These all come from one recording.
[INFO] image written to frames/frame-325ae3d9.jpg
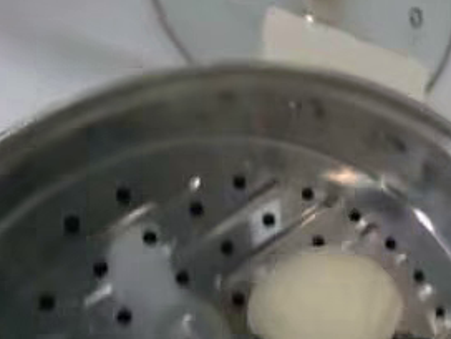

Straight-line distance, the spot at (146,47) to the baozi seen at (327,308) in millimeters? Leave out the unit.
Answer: 279
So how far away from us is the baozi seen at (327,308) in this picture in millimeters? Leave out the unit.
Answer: 219
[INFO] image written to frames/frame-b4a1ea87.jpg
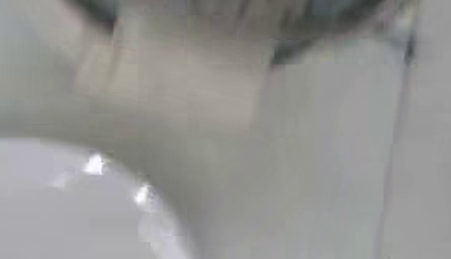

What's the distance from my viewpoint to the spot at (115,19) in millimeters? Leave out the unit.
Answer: 264
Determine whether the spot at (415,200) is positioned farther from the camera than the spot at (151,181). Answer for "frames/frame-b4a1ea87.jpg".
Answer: Yes
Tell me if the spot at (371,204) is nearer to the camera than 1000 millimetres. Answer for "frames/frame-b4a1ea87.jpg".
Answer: Yes
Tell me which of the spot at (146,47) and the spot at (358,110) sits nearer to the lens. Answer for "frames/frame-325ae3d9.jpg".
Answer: spot at (358,110)
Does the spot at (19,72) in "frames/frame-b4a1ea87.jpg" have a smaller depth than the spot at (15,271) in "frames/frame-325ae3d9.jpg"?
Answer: No
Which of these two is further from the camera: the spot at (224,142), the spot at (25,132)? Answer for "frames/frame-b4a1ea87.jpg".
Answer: spot at (224,142)
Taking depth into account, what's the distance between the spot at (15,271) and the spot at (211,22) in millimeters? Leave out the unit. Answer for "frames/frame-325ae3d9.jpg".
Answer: 274
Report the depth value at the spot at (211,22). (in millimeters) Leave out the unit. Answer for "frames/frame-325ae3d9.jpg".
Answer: 445
